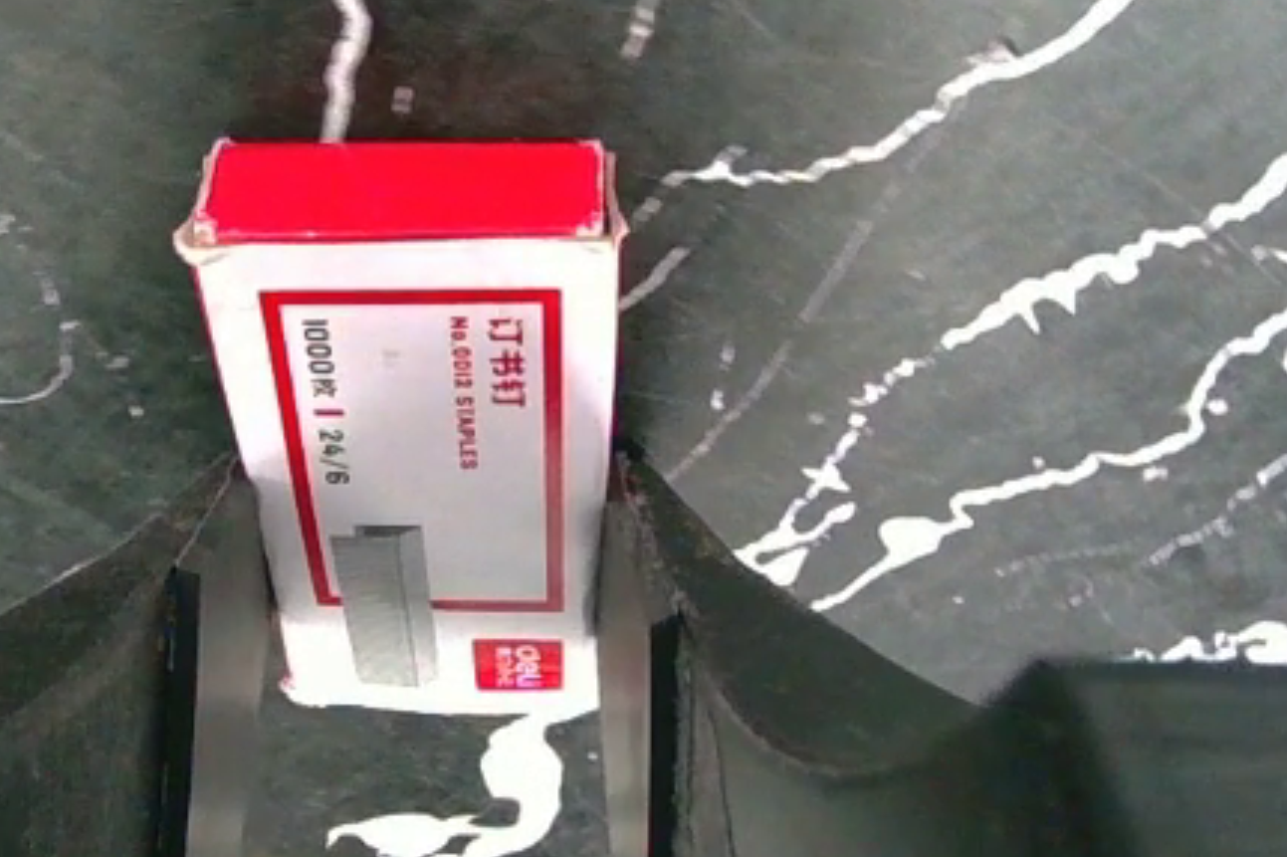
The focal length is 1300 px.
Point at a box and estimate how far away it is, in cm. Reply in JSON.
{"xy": [407, 264], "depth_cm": 11.2}
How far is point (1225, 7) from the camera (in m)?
0.11
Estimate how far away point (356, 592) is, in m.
0.14
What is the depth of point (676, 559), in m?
0.11
